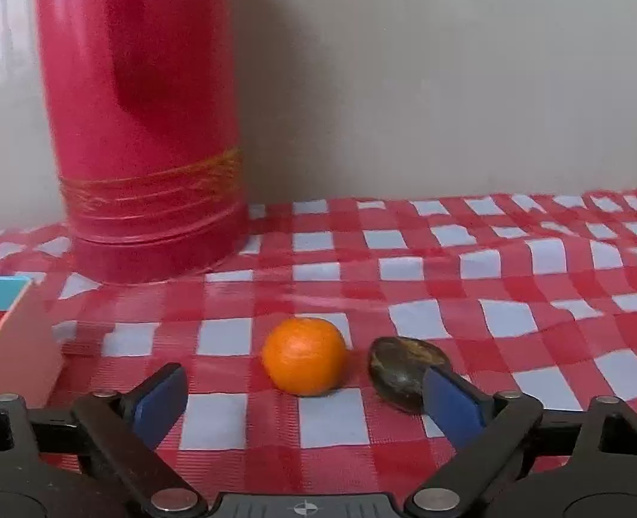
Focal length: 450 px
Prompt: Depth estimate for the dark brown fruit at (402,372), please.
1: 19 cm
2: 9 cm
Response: 1

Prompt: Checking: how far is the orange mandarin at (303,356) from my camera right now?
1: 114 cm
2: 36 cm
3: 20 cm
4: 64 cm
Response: 3

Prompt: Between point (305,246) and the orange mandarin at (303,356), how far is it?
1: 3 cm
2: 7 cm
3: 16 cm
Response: 3

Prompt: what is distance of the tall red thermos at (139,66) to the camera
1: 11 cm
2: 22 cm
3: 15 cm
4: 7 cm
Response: 2

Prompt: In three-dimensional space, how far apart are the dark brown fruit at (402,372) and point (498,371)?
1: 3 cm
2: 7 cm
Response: 2

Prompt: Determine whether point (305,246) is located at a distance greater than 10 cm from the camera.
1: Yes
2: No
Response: 1

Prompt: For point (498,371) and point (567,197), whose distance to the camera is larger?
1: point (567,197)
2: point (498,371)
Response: 1

